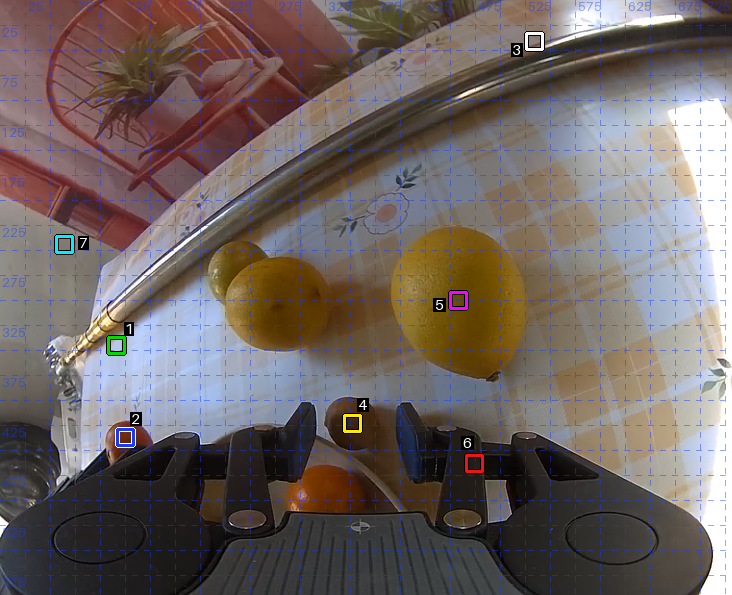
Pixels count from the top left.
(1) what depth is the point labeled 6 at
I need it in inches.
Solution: 2.9
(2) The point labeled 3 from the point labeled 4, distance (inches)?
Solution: 11.8
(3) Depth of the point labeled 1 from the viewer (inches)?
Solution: 14.7
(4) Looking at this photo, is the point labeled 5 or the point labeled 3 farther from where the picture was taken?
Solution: point labeled 3
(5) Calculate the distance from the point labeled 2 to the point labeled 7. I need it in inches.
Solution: 46.6
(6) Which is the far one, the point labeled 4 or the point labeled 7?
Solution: point labeled 7
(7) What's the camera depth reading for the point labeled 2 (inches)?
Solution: 6.7
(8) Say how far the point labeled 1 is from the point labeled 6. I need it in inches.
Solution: 17.7
